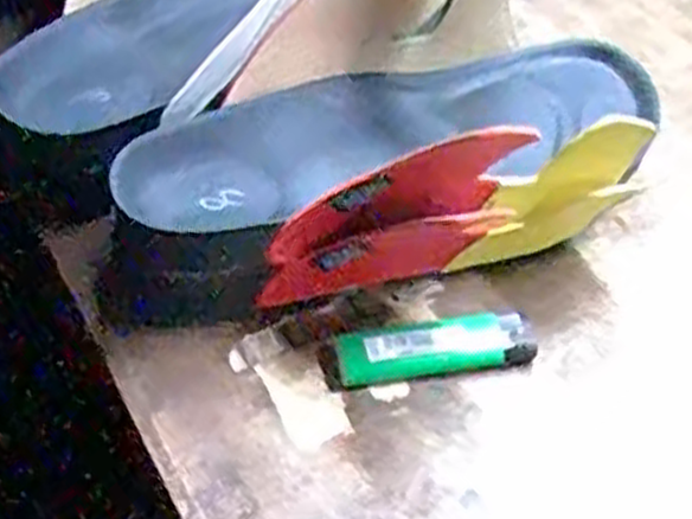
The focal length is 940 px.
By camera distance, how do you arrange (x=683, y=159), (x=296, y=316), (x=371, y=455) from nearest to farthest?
(x=371, y=455) → (x=296, y=316) → (x=683, y=159)

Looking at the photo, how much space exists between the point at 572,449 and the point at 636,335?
0.217 feet

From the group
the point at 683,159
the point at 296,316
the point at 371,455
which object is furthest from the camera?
the point at 683,159

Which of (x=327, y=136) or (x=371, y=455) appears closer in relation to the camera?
(x=371, y=455)

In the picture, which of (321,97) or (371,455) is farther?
(321,97)

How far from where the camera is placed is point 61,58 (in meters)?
0.434

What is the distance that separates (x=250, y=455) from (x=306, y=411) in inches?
1.16

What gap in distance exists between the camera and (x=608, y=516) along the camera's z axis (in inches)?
13.57

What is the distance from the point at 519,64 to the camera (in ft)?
1.515

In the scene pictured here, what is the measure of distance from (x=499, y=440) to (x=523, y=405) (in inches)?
0.75

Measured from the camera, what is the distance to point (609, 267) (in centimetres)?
42.8

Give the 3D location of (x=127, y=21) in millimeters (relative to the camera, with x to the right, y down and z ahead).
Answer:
(-107, -116, 457)

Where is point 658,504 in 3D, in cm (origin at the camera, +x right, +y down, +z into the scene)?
(11.4, 8.9, 34.9)

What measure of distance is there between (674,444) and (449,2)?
0.215 meters

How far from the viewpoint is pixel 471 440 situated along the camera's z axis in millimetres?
367

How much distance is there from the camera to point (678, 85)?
1.666 feet

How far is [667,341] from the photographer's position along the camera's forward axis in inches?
15.79

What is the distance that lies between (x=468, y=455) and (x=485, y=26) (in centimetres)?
20.8

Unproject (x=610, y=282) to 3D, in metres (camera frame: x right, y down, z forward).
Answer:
(0.117, 0.010, 0.422)

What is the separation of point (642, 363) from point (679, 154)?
5.10 inches

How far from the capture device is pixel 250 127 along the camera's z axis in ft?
1.345

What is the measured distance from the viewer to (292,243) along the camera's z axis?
0.371 m
